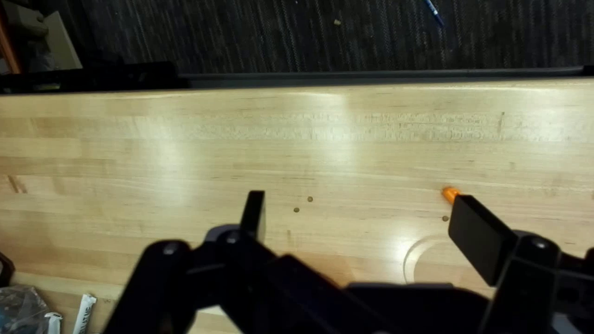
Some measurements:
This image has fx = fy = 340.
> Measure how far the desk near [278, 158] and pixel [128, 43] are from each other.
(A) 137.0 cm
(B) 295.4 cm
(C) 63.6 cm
A
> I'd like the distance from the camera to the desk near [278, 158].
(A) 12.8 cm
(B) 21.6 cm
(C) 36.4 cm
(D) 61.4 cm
C
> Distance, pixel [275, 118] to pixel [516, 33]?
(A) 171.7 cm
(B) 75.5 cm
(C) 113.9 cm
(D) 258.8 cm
C
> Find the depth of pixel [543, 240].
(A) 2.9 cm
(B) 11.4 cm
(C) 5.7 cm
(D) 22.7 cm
B
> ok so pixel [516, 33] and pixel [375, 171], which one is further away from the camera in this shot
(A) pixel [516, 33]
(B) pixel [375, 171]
A
